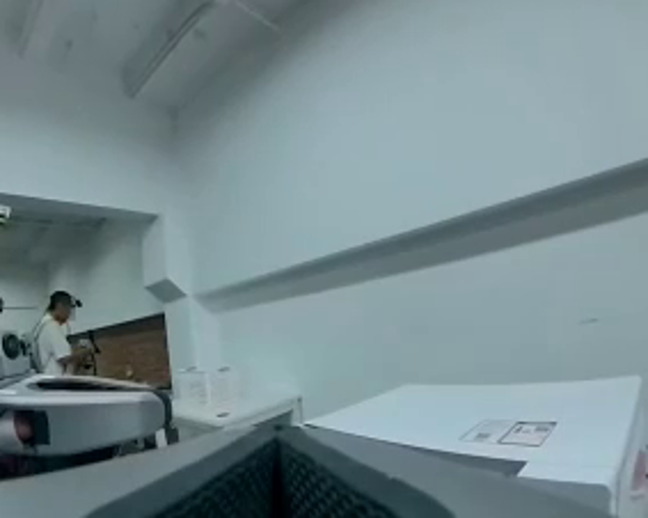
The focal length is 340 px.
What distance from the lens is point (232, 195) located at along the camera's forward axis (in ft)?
7.28

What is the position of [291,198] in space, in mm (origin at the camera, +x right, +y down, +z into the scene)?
(-175, -337, 1895)

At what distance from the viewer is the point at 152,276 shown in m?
2.51

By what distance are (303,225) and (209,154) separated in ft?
3.61

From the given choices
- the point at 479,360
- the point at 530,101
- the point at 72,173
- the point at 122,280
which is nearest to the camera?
the point at 530,101

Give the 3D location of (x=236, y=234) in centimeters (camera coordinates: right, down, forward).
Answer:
(-55.6, -15.6, 216.6)

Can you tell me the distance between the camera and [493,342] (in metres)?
1.37

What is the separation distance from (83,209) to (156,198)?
569 mm

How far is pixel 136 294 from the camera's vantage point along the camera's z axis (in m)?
3.11

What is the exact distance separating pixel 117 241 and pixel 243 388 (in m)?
2.43

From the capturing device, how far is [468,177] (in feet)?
4.37

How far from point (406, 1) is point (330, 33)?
1.525 ft

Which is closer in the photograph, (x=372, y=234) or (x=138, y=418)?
(x=138, y=418)

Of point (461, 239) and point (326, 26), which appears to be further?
point (326, 26)

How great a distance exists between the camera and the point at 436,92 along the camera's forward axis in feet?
4.65

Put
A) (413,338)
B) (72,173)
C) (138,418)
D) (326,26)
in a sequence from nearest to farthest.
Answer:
(138,418) → (413,338) → (326,26) → (72,173)

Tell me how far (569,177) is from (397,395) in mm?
1027

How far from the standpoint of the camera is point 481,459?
30.2 centimetres

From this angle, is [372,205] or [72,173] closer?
[372,205]

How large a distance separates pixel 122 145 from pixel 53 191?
65.6 centimetres

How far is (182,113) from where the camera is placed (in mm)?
2692

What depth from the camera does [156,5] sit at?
184.2 cm

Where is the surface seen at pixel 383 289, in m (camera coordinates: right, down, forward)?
(0.292, 0.151, 1.690)
